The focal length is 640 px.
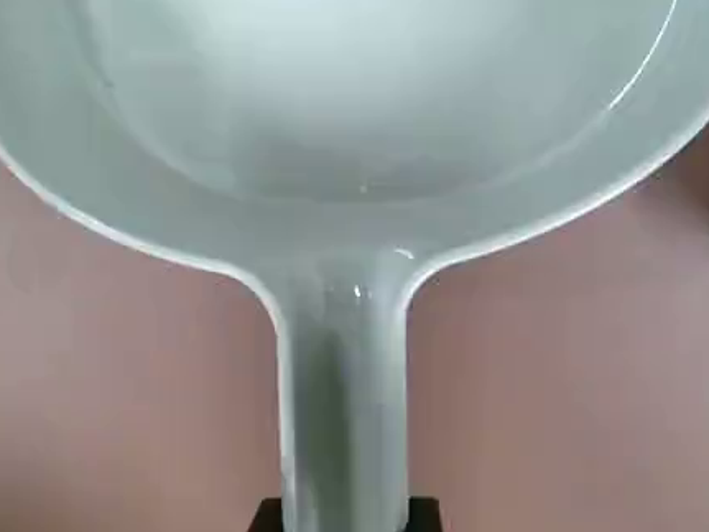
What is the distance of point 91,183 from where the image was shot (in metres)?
0.182

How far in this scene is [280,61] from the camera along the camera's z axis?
0.700ft

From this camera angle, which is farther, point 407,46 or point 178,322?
point 178,322

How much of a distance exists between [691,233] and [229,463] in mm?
408

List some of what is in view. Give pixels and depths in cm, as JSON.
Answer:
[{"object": "dustpan", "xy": [356, 101], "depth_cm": 21.0}]

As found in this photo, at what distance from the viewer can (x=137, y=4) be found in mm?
214

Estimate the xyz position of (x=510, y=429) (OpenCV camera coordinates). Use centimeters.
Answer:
(12.7, 13.2, 50.5)

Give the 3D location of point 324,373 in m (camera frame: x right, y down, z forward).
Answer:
(-0.007, 0.025, 0.149)

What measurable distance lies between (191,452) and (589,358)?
13.23 inches

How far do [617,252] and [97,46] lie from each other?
14.57 inches

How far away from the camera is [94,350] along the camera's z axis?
0.518m

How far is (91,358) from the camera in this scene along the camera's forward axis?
52.1cm

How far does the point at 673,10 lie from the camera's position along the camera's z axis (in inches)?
7.02

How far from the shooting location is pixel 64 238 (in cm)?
49.2

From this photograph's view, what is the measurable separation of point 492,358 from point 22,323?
1.225ft

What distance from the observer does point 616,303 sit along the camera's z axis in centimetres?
46.6

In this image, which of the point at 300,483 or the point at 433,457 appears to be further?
the point at 433,457

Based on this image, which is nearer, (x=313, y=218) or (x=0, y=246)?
(x=313, y=218)
